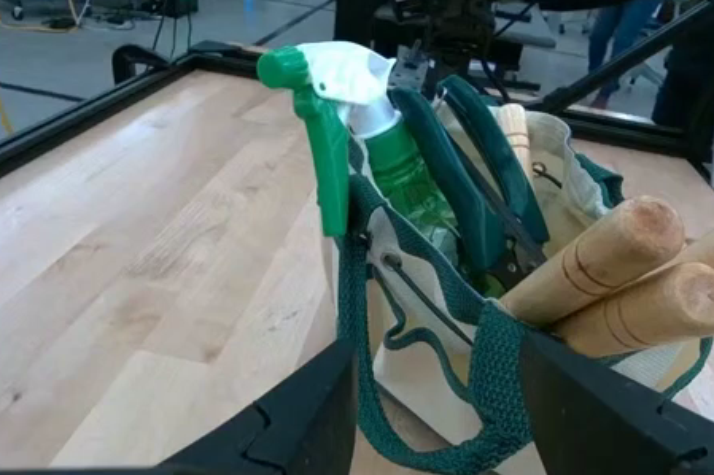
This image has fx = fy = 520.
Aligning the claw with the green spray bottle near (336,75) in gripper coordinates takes 31 millimeters to the left and 56 millimeters up.
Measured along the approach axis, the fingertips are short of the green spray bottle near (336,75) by 126 millimeters.
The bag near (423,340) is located 100 millimeters from the end effector's fingertips.
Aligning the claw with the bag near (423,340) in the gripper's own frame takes 4 millimeters to the right and 45 millimeters down.
